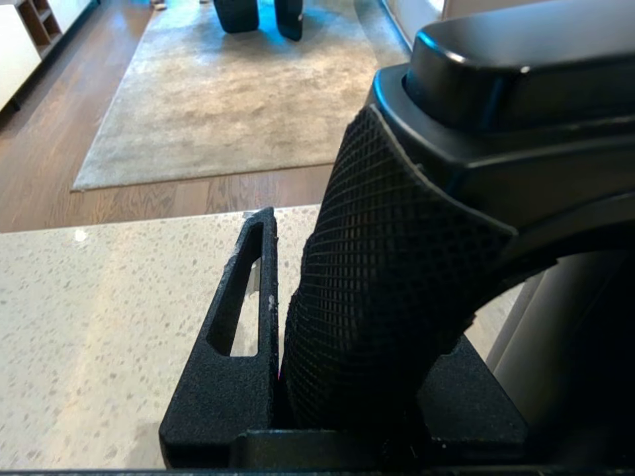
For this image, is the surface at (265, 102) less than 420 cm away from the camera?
Yep.
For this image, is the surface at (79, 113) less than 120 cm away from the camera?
Nope.
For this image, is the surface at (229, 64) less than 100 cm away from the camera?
Nope.
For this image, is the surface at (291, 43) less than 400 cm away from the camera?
Yep.
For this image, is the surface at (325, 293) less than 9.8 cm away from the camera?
Yep.
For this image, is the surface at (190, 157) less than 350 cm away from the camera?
Yep.
